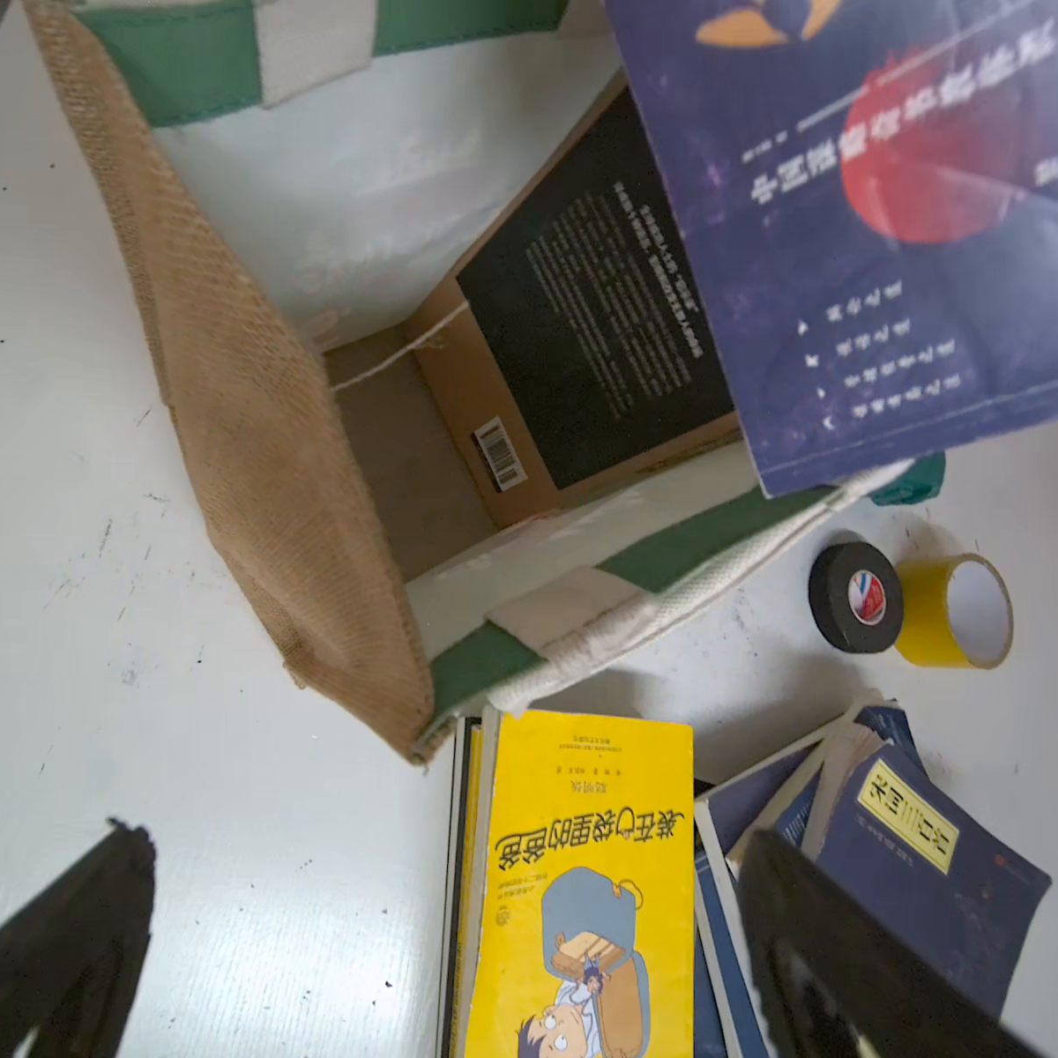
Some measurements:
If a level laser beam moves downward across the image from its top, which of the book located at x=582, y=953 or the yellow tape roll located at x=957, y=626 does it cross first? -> the yellow tape roll
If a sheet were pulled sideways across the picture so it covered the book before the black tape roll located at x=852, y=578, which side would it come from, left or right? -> left
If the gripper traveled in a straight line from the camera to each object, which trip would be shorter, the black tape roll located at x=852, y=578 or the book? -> the book
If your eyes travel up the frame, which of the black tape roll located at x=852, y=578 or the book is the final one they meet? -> the black tape roll
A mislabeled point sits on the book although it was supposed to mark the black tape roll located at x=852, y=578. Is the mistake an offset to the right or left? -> left
